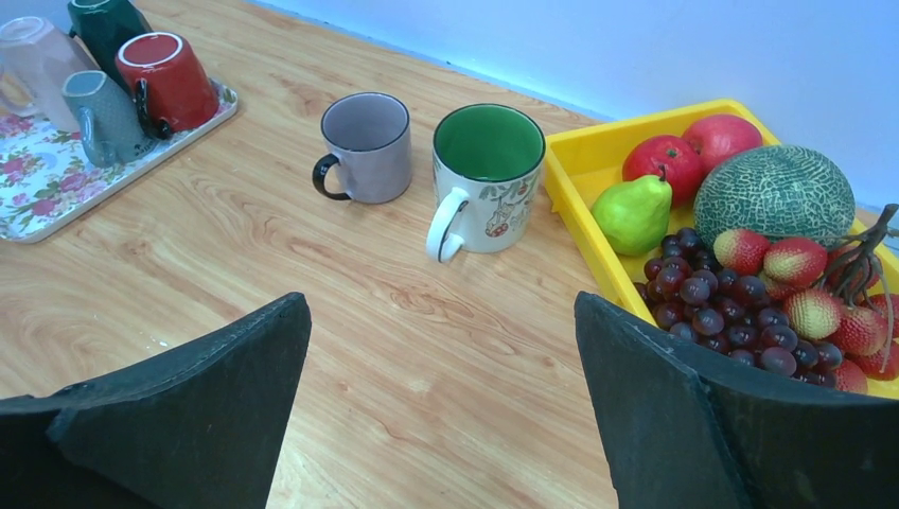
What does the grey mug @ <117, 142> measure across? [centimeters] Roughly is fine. Around 6 cm.
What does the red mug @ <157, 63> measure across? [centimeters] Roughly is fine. Around 8 cm.
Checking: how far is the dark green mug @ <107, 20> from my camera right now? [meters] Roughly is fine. Around 0.53 m.
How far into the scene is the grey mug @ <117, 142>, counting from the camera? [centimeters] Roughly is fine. Around 52 cm.
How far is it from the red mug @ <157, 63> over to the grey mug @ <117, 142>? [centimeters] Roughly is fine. Around 10 cm.
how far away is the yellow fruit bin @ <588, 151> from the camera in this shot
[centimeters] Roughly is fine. Around 50 cm.
